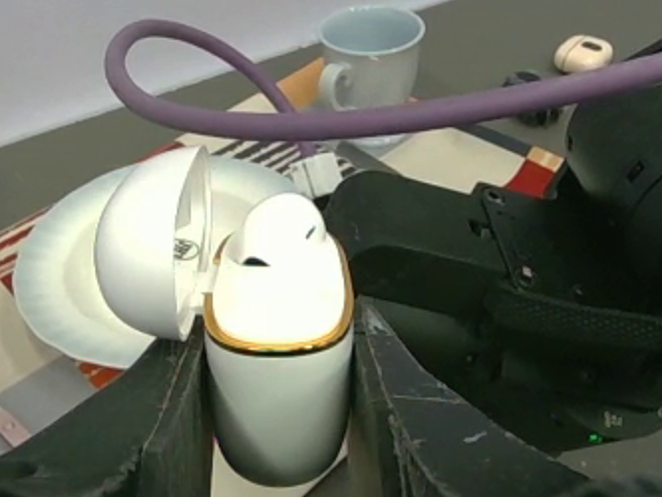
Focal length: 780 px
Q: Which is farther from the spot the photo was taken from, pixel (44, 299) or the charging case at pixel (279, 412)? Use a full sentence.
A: In this photo, of pixel (44, 299) and the charging case at pixel (279, 412), the more distant one is pixel (44, 299).
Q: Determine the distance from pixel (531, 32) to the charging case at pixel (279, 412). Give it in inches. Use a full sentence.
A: The vector from pixel (531, 32) to the charging case at pixel (279, 412) has a length of 30.5 in.
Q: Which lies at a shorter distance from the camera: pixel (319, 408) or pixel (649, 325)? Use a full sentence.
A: Between pixel (319, 408) and pixel (649, 325), the one more in the foreground is pixel (319, 408).
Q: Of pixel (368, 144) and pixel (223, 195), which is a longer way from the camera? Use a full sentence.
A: In terms of distance to the camera, between pixel (368, 144) and pixel (223, 195) the larger belongs to pixel (368, 144).
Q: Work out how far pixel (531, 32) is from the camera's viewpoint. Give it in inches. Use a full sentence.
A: From where the picture was taken, pixel (531, 32) is about 32.0 in away.
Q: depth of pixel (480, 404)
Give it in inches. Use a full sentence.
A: The camera is separated from pixel (480, 404) by 9.5 in.
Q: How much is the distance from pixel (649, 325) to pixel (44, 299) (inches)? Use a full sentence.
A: Pixel (649, 325) and pixel (44, 299) are 15.4 in apart.
